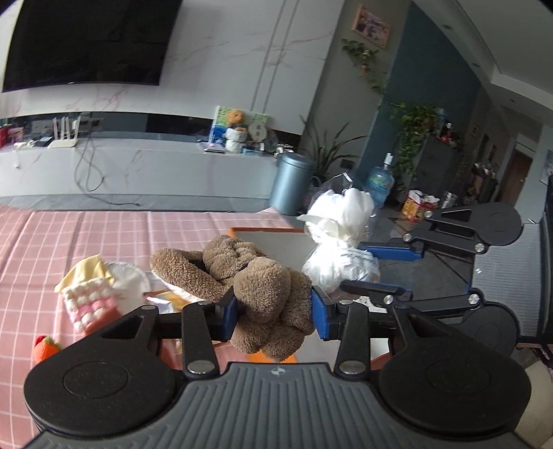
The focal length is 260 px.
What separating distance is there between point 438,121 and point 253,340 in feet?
10.422

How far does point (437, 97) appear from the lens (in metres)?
2.394

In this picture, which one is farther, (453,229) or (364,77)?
(364,77)

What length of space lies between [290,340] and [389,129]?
273.4 centimetres

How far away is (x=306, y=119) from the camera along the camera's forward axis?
6.442 feet

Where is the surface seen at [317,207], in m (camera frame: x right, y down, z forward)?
(0.037, -0.023, 0.244)

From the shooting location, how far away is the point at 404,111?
7.281 feet

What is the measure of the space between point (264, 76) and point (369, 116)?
1136mm

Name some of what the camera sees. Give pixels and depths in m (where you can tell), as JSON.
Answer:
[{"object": "orange-rimmed tray", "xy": [263, 229], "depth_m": 0.465}, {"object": "white cloth", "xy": [130, 280], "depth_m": 0.380}, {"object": "pink checked tablecloth", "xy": [138, 235], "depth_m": 0.519}, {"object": "grey bin", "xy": [292, 183], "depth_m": 1.688}, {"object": "small orange toy", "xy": [45, 345]}, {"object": "brown plush toy", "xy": [263, 287], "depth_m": 0.126}]

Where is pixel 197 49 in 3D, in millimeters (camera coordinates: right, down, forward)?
(-536, -1200, 1329)

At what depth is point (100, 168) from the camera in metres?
1.254

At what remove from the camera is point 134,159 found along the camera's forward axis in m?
1.340

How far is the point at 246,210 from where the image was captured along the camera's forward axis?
173.4cm

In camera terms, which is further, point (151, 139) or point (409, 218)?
point (409, 218)

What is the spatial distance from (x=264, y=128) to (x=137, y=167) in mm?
946

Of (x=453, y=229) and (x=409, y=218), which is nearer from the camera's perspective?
(x=453, y=229)

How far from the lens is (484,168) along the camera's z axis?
144.43 inches

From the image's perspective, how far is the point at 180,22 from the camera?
1167 millimetres
